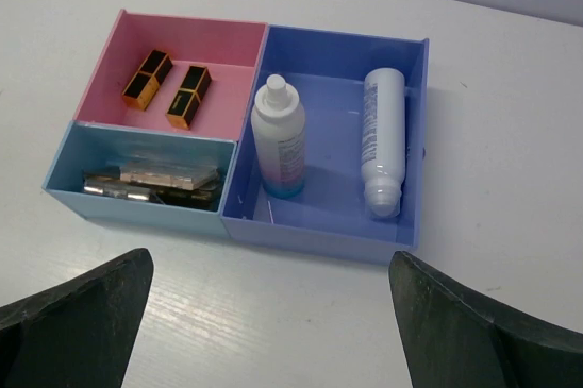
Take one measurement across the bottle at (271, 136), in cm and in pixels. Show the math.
Actual size ~ 4.0 cm
Edge pixels: (254, 136), (303, 136)
Size in the image = 303 - 254 = 49 px
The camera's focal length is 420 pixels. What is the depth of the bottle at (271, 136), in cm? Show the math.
Distance from the camera = focal length * actual size / size in the image = 420 * 4.0 / 49 = 34.3 cm
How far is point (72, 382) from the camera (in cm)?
9.7
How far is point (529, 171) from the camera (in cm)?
43.8
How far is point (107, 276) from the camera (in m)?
0.116
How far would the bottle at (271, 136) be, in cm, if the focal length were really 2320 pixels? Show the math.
Distance from the camera = focal length * actual size / size in the image = 2320 * 4.0 / 49 = 189.4 cm
